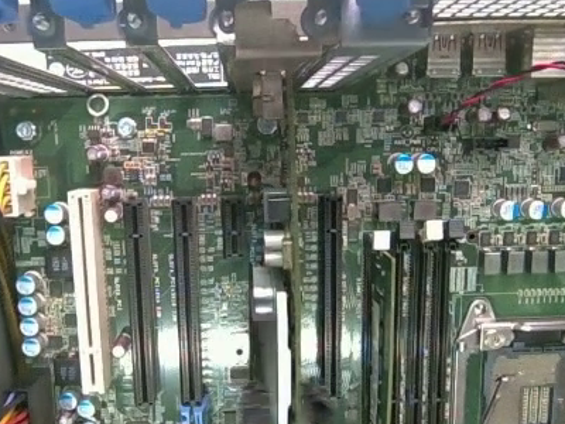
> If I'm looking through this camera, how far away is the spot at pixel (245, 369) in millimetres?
about 245 mm
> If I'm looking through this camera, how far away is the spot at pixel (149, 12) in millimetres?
about 120 mm
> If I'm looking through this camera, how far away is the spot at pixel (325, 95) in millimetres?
about 235 mm
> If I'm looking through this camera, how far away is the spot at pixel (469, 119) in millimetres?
about 237 mm
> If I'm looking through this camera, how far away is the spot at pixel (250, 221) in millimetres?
about 238 mm
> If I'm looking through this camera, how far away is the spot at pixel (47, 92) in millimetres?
about 213 mm
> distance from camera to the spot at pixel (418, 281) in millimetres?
about 242 mm
